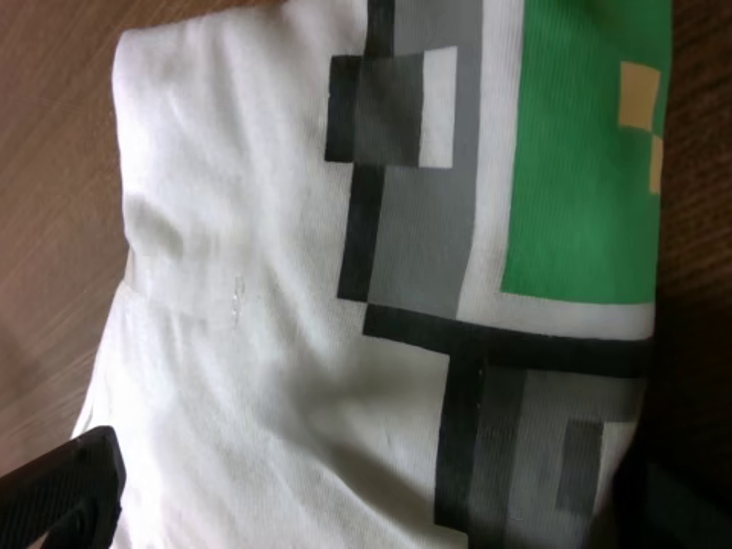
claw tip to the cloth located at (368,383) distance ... 18 mm.
